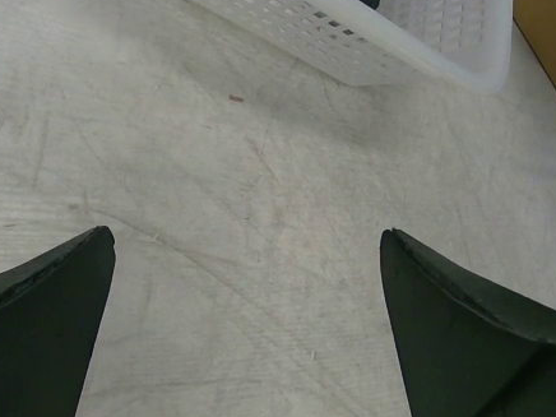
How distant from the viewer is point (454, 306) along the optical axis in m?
0.096

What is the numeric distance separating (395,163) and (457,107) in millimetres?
106

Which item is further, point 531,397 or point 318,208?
point 318,208

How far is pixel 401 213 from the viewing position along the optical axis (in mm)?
387

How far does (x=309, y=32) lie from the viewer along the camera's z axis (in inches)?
11.63

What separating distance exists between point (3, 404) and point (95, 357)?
170 millimetres

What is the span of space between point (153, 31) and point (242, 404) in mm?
224

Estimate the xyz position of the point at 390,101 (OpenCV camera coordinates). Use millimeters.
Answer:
(91, -86, 402)

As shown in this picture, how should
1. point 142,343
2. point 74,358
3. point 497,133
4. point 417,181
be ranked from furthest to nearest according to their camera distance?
point 497,133 → point 417,181 → point 142,343 → point 74,358

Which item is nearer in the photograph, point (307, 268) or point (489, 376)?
point (489, 376)

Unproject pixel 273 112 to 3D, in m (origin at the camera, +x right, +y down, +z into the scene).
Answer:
(-0.003, -0.064, 0.334)

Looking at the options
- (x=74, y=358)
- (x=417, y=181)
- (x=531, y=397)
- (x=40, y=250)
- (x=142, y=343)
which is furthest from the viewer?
(x=417, y=181)

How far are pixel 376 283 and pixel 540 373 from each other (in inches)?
11.75

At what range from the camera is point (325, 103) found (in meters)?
0.362

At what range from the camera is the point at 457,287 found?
0.100 meters

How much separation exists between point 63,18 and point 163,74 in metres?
0.062

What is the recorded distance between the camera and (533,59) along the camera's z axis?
0.547 m

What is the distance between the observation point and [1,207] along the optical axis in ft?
0.769

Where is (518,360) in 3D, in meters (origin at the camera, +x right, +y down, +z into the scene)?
(0.034, 0.022, 0.073)

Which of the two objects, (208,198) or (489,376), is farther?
(208,198)

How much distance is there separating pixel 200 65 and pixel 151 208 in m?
0.097

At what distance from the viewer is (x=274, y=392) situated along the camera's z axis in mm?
303

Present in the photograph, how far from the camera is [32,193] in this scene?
243 mm
